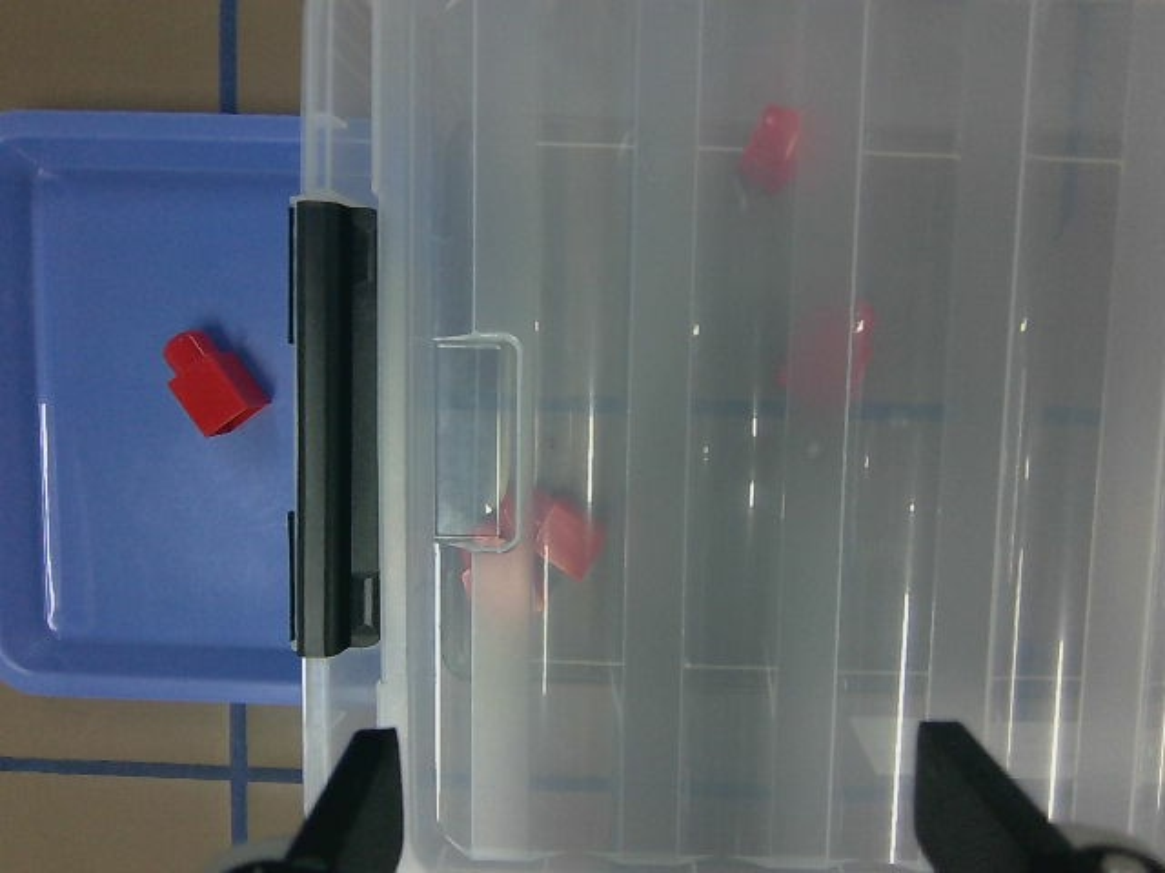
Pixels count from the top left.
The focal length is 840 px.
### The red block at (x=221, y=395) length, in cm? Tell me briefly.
The object referred to as the red block at (x=221, y=395) is roughly 5.8 centimetres long.

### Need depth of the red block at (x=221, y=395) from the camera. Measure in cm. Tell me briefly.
The distance from the camera to the red block at (x=221, y=395) is 45.2 centimetres.

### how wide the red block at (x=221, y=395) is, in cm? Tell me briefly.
The span of the red block at (x=221, y=395) from edge to edge is 3.7 centimetres.

